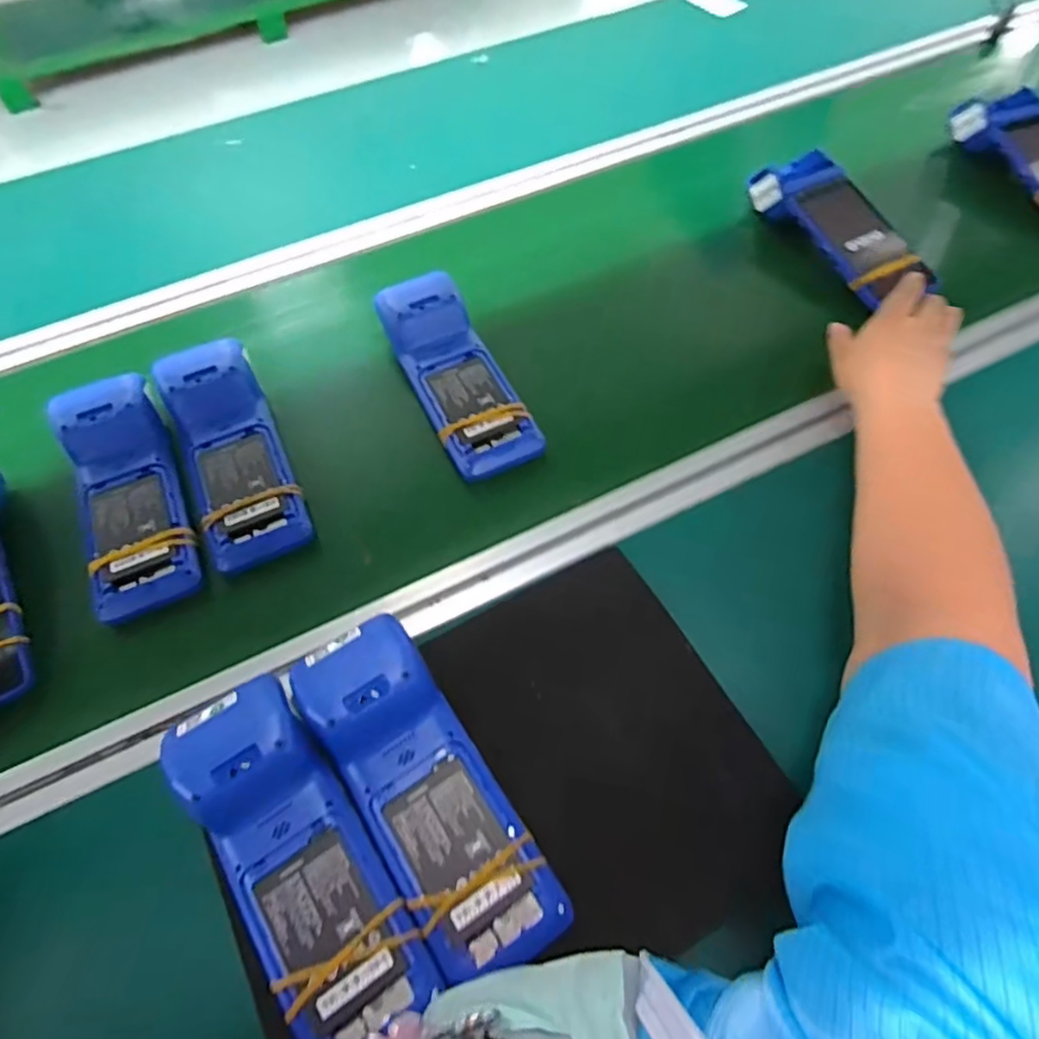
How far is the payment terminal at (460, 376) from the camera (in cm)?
59.6
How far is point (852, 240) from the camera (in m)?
0.656
